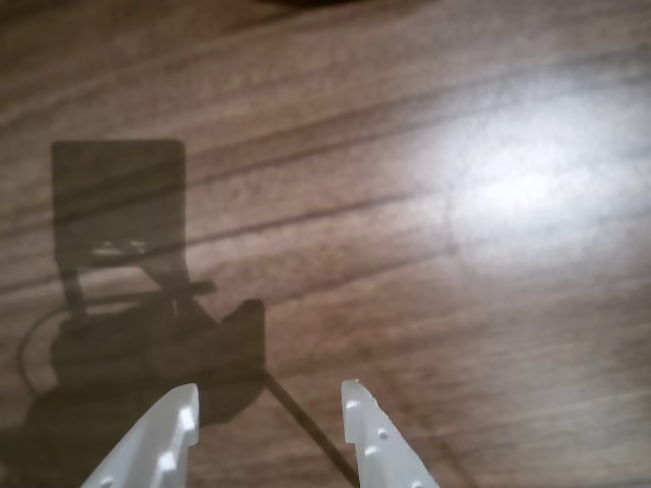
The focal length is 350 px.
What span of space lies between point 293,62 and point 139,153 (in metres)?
0.078

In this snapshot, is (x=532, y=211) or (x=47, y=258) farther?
(x=47, y=258)

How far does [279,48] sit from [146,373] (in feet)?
0.522

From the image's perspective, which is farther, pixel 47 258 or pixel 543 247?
pixel 47 258

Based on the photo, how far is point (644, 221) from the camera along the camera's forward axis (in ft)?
0.440

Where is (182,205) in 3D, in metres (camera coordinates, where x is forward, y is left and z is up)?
(0.163, 0.053, 0.028)

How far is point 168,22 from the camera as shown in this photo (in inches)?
5.79

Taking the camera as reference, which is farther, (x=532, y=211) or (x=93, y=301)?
(x=93, y=301)

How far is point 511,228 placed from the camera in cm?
14.2

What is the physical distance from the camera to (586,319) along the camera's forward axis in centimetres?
14.5

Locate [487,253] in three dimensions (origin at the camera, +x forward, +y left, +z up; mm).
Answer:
(146, -78, 5)

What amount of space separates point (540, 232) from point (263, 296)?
118 mm

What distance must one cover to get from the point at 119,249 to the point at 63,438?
0.103 m

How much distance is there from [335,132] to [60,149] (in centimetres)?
12.5

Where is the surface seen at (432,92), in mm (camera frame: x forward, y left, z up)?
(137, -52, 67)

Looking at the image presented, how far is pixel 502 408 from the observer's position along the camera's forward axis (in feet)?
0.518

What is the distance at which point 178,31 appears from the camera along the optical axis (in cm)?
14.7

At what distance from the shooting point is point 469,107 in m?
0.136

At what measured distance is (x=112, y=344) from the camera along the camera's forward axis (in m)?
0.174

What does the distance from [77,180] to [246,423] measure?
13.9 centimetres

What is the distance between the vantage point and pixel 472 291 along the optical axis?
15.1 centimetres
